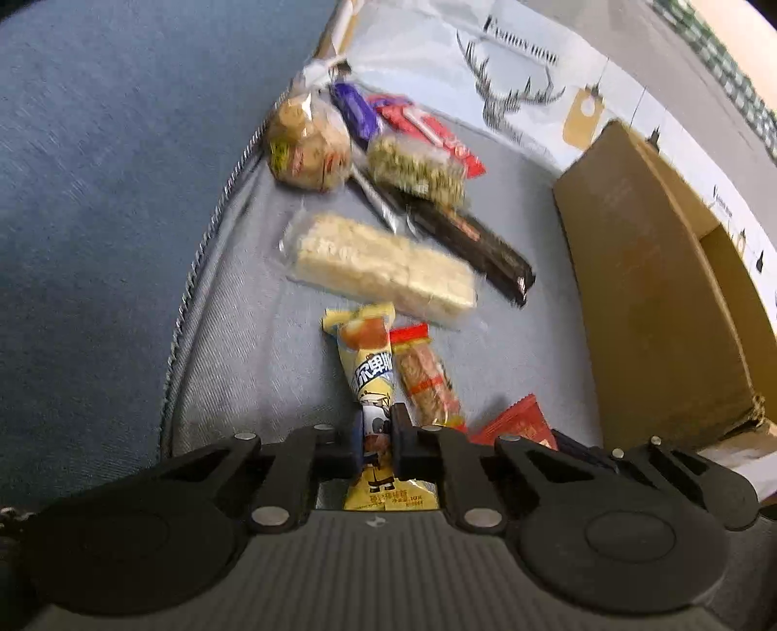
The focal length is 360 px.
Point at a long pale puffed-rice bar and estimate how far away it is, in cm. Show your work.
Location: (354, 259)
Edge pixels: (298, 241), (476, 300)
Apparent span = √((476 − 298)² + (300 − 241)²) = 188 px
Physical span ≈ 11.0 cm
Depth = focal length × physical span ÷ apparent span = 360 × 11.0 ÷ 188 = 21.1 cm
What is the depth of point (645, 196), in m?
0.239
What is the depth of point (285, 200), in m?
0.225
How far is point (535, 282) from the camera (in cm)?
28.6
